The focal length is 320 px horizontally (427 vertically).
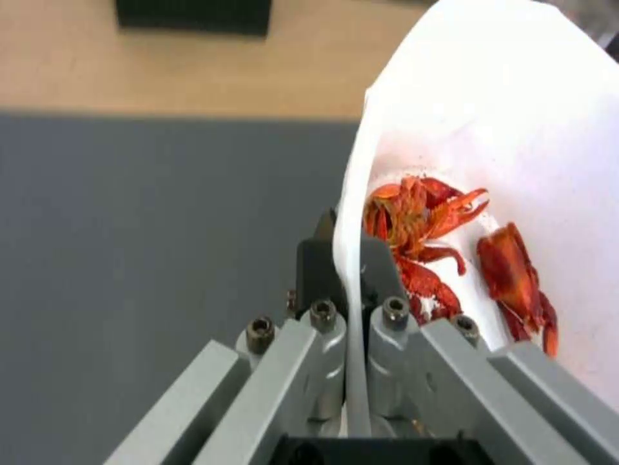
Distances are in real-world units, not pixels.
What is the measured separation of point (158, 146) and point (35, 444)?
0.23 m

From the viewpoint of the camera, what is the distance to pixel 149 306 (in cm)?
28.8

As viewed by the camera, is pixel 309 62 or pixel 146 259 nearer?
pixel 146 259

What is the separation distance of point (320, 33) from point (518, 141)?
1.348 feet

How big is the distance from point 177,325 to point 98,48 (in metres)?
0.30

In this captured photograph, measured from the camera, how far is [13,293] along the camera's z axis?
10.32 inches

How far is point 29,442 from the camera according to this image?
0.748 feet

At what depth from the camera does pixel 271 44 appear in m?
0.49

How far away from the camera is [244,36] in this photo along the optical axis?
46.0 cm

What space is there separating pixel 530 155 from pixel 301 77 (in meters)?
0.34

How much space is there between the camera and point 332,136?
438 mm

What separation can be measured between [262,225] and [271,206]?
2.2cm

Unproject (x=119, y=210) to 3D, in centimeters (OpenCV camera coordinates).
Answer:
(-19.3, -1.8, 31.6)

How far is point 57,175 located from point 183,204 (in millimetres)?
123

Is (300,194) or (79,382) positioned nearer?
(79,382)

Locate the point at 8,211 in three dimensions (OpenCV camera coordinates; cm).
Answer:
(-27.9, -1.6, 28.7)

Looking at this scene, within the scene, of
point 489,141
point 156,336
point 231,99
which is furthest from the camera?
point 231,99

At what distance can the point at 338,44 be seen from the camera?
0.54m

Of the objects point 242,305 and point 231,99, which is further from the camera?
point 231,99

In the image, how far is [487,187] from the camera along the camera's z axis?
0.23 metres

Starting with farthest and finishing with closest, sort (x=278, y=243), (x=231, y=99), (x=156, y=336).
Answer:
(x=231, y=99) > (x=278, y=243) > (x=156, y=336)

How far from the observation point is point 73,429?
0.779 ft

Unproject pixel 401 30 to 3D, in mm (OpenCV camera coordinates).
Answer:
(183, -303, 616)
